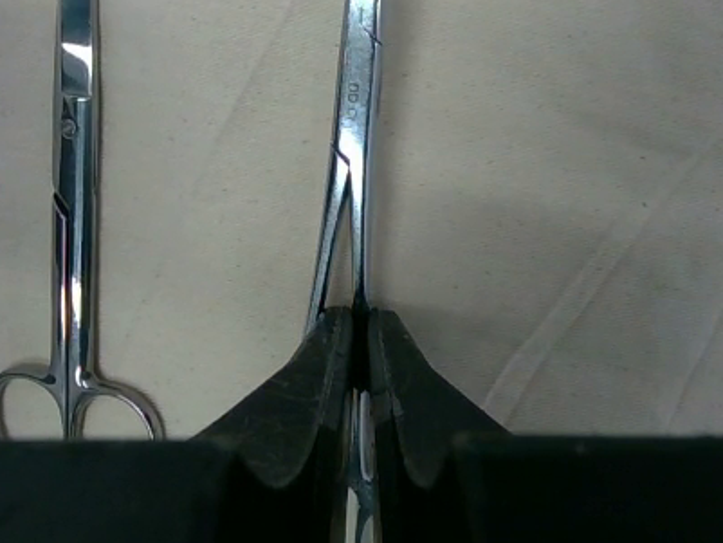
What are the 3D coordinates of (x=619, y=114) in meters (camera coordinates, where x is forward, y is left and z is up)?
(0.129, -0.047, 0.029)

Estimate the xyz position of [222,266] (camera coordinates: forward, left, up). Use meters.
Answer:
(0.156, 0.030, 0.001)

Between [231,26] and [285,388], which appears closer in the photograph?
[285,388]

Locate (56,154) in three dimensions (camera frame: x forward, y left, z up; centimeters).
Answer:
(15.8, 6.9, 2.6)

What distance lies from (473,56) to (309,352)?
63 mm

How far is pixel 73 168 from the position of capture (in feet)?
0.517

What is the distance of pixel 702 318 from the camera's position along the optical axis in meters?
0.134

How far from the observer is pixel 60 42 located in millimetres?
150

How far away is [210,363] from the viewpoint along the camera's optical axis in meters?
0.163

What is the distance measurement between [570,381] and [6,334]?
0.133 m

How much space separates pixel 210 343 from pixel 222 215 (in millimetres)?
30

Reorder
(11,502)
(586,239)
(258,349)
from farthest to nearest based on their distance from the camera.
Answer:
1. (258,349)
2. (586,239)
3. (11,502)

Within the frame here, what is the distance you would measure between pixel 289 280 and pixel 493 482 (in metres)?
0.119

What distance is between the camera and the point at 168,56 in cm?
14.7

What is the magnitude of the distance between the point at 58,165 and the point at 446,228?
0.088 m

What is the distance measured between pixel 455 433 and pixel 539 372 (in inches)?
2.64

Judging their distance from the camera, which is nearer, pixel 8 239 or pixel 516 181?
pixel 516 181

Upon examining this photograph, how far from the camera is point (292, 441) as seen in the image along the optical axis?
8.0 centimetres

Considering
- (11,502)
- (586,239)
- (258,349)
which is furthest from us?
(258,349)

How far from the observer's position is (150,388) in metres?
0.170

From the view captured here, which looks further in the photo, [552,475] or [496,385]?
[496,385]

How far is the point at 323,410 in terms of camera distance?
9.1 cm

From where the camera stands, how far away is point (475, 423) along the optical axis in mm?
87
